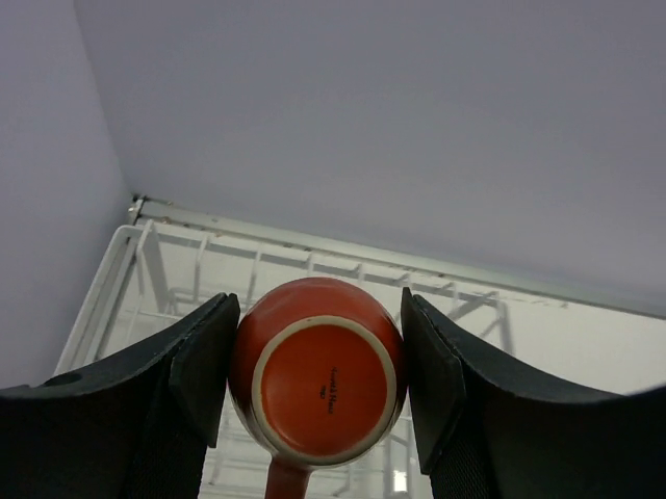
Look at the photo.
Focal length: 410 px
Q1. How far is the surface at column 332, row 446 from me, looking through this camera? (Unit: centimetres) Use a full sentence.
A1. The estimated depth of the surface at column 332, row 446 from the camera is 10.5cm.

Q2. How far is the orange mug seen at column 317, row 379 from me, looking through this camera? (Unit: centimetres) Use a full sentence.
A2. The estimated depth of the orange mug seen at column 317, row 379 from the camera is 10.7cm.

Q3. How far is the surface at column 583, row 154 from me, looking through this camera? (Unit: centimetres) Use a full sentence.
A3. The estimated depth of the surface at column 583, row 154 from the camera is 43.0cm.

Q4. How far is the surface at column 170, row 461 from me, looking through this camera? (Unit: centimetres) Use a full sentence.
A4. The estimated depth of the surface at column 170, row 461 from the camera is 9.5cm.

